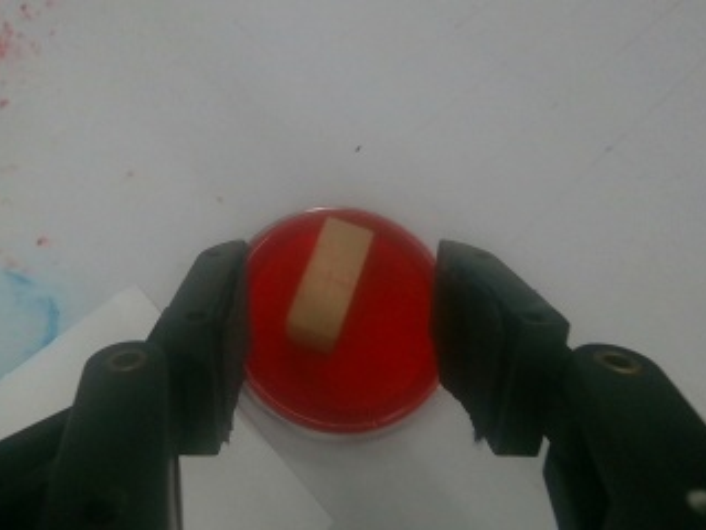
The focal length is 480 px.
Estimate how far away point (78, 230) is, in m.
0.180
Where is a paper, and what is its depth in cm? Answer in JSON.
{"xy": [243, 493], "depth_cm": 14.9}
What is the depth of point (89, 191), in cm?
18.6
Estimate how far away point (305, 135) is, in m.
0.201
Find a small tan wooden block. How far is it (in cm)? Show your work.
Position in the image: (332, 274)
Opposite edges: (306, 346), (349, 223)
Span in pixels = √((349 - 306)² + (346 - 223)²) = 130 px
Physical span ≈ 4.0 cm
Depth = focal length × physical span / span in pixels = 480 × 4.0 / 130 = 14.8 cm
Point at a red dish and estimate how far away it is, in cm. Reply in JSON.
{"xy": [345, 391], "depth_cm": 14.9}
